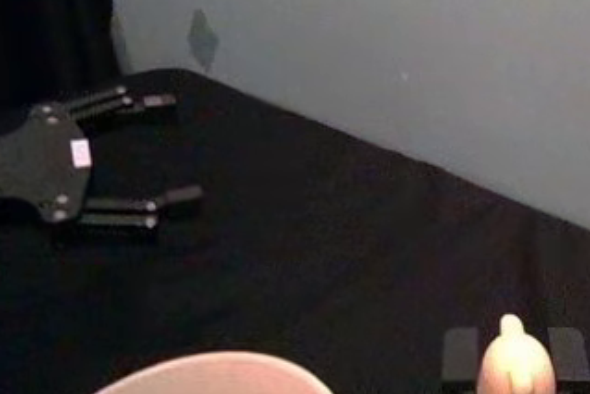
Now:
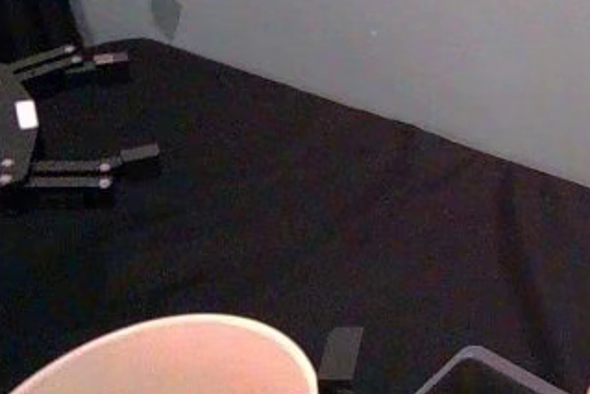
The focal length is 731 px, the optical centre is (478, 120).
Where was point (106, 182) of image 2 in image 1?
[152, 221]
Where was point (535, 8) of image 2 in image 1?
[562, 62]
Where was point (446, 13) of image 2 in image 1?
[476, 62]
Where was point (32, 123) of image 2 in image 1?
[85, 161]
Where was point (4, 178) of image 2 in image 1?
[59, 214]
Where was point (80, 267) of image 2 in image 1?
[118, 297]
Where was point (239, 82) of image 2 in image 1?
[272, 117]
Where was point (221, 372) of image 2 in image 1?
out of view
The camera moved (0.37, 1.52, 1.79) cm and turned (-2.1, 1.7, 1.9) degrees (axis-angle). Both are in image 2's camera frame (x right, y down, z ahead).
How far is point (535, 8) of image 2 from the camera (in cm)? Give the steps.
In image 1: (562, 62)
Lens distortion: small
Without the rotation = (562, 62) rotated by (2.1, -1.7, -1.9) degrees = (538, 33)
Disparity in y = 33 - 8 = 25 px
Pixels from centre = 33 - 120 = -87 px
Depth = (focal length * move down - pixels from centre * move ahead) / disparity = (731 * 1.52 - (-87) * 1.79) / 25 = (1111.12 - (-155.73)) / 25 = 1266.85 / 25 = 50.7 cm
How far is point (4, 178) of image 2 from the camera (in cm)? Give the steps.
In image 1: (59, 214)
Lens distortion: small
Without the rotation = (59, 214) rotated by (2.1, -1.7, -1.9) degrees = (35, 203)
Disparity in x = 35 - 4 = 31 px
Pixels from centre = 35 - 478 = -443 px
Depth = (focal length * move right - pixels from centre * move ahead) / disparity = (731 * 0.37 - (-443) * 1.79) / 31 = (270.47 - (-792.97)) / 31 = 1063.44 / 31 = 34.3 cm
